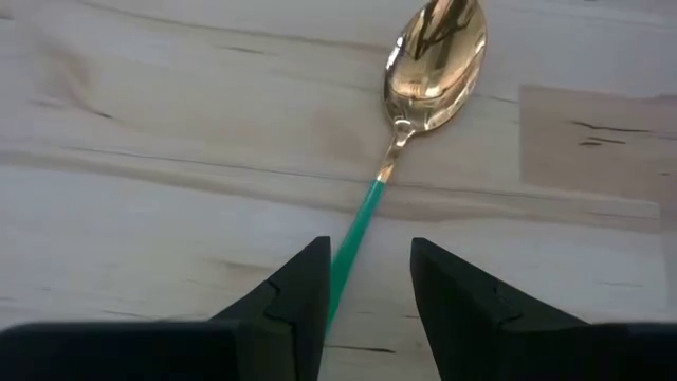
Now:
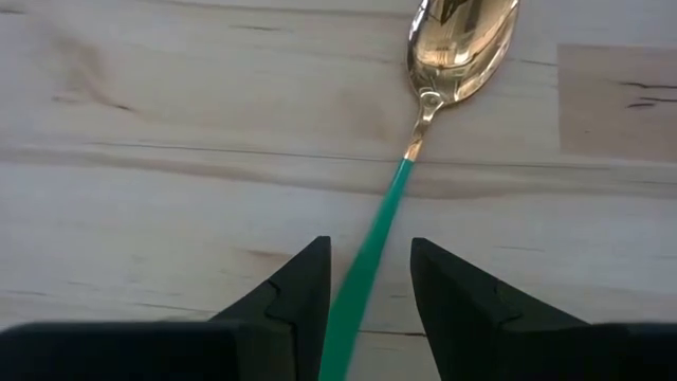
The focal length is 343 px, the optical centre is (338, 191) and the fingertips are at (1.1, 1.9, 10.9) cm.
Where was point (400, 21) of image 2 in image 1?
[377, 55]
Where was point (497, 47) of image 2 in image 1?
[464, 84]
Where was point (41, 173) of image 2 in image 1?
[17, 174]
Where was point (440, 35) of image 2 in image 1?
[414, 70]
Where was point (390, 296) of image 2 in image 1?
[357, 312]
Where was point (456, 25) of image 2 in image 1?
[428, 62]
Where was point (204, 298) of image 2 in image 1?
[178, 308]
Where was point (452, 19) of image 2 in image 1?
[424, 57]
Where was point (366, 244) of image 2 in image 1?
[337, 260]
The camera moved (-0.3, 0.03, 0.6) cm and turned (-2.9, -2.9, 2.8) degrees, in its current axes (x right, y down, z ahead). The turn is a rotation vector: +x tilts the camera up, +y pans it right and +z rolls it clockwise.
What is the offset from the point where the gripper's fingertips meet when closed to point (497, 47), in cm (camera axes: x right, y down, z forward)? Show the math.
Same point in image 1: (464, 84)
Lens distortion: small
Without the rotation = (464, 84) rotated by (2.9, 2.9, -2.8) degrees = (481, 56)
Disparity in x = 481 − 497 = -16 px
Pixels from centre = 481 − 338 = 143 px
Depth = (focal length × move right − pixels from centre × move ahead) ÷ disparity = (343 × (-0.3) − 143 × 0.6) ÷ (-16) = (-102.9 − 85.8) ÷ (-16) = -188.7 ÷ (-16) = 11.8 cm
Right of the camera = (x − centre x) × depth ÷ focal length = (497 − 338) × 11.8 ÷ 343 = 5.5 cm
Down from the camera = (y − centre y) × depth ÷ focal length = (47 − 191) × 11.8 ÷ 343 = -5.0 cm
Offset = (right, down, depth) − fingertips = (5.5, -5.0, 11.8) − (1.1, 1.9, 10.9) = (4.4, -6.9, 0.9) cm
Between the fingers? no
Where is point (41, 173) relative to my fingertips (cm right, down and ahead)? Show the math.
Same point in image 1: (17, 174)
Lens distortion: small
Without the rotation = (17, 174) rotated by (2.9, 2.9, -2.8) degrees = (47, 172)
Disparity in x = 47 − 41 = 6 px, too small to triangulate
Estimated depth ≈ 13.8 cm
Right of the camera ≈ -12.1 cm
Down from the camera ≈ -0.8 cm
Offset = (right, down, depth) − fingertips = (-12.1, -0.8, 13.8) − (1.1, 1.9, 10.9) = (-13.2, -2.7, 2.9) cm
Between the fingers? no
